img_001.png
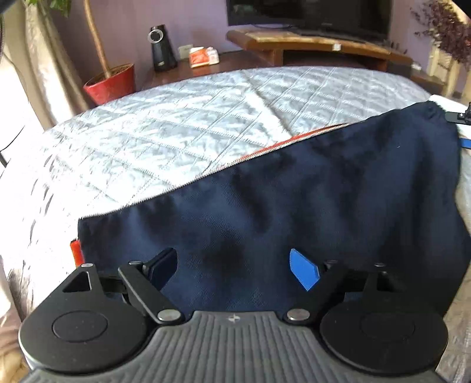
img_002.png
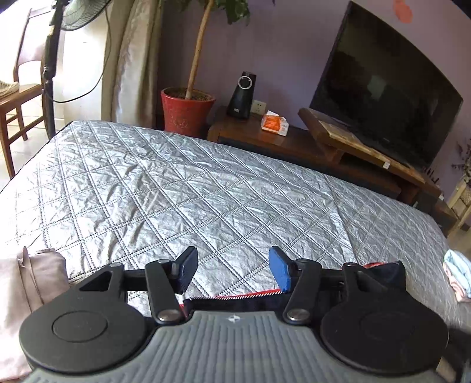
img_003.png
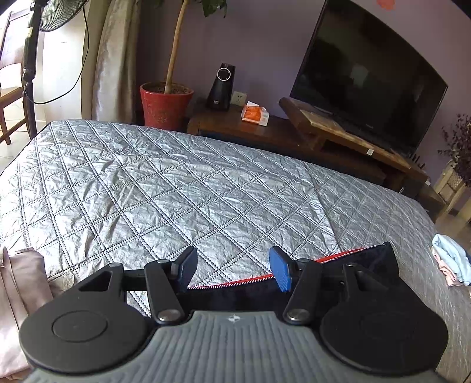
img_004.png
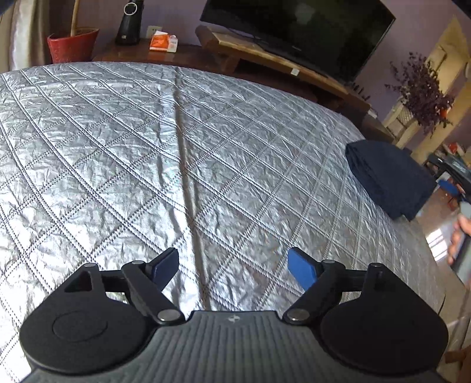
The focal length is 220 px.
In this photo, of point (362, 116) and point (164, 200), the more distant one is point (362, 116).
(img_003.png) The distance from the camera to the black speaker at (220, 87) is 93 centimetres.
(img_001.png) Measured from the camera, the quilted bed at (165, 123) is 29 centimetres away.
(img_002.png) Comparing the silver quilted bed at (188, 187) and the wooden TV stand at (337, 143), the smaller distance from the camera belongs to the silver quilted bed.
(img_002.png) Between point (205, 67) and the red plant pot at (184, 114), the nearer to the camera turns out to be the red plant pot at (184, 114).
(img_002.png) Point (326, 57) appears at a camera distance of 95 centimetres.
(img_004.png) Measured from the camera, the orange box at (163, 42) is 83 centimetres away.
